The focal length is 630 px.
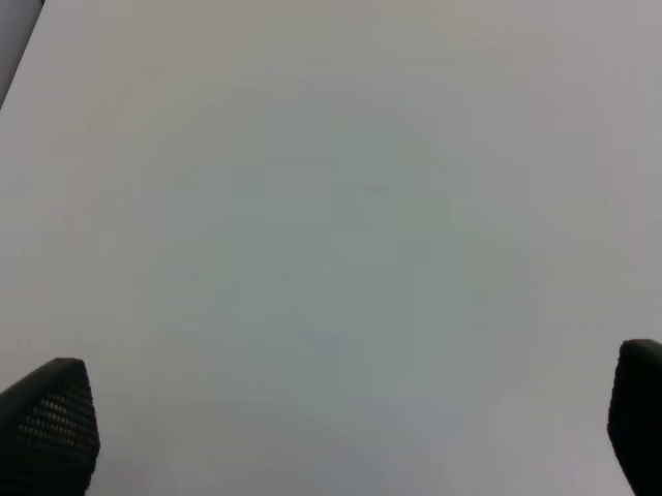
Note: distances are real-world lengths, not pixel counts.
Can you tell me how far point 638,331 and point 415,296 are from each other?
13.9 centimetres

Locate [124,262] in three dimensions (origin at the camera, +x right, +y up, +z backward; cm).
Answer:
(-14.0, -0.9, -42.3)

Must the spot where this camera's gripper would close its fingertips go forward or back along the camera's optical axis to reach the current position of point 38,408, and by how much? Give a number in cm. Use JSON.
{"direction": "back", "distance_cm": 2.0}

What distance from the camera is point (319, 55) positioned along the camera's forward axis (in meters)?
0.533

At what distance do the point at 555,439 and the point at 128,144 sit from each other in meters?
0.357

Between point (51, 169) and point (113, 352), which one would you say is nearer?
point (113, 352)

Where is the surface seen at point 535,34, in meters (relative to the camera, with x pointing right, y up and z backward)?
(0.172, 0.184, -0.545)

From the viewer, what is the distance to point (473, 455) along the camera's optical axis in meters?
0.355

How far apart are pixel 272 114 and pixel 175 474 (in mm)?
276

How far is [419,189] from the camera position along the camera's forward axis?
45.6 centimetres

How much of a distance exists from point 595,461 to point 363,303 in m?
0.160

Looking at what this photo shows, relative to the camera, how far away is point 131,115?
1.624 ft

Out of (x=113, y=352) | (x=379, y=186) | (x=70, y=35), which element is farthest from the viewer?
(x=70, y=35)

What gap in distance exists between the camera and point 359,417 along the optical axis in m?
0.367

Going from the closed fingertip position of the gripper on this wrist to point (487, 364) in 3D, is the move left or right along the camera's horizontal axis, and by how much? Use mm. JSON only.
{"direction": "right", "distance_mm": 90}

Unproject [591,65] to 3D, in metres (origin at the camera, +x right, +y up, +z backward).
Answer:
(0.212, 0.152, -0.524)

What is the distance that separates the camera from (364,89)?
0.511m

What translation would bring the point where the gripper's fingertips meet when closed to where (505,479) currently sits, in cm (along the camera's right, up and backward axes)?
(9.0, -9.8, -22.8)

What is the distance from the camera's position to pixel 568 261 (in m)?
0.425

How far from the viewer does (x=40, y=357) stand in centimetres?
38.6

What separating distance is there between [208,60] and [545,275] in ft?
1.050

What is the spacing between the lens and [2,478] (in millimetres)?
93

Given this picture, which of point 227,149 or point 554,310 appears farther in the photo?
point 227,149

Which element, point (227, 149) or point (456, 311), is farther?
point (227, 149)

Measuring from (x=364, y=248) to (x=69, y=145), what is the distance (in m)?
0.237

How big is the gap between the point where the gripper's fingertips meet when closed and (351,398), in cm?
26.0

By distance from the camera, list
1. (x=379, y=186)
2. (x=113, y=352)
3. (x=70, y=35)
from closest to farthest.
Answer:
1. (x=113, y=352)
2. (x=379, y=186)
3. (x=70, y=35)
